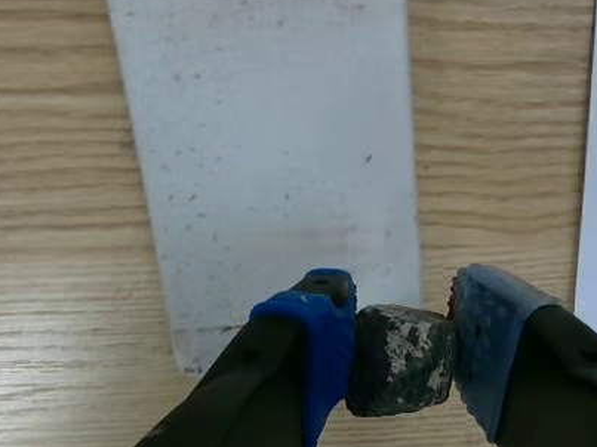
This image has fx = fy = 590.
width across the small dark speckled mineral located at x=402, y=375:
2.2 cm
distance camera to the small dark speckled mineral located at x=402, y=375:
12.6 cm
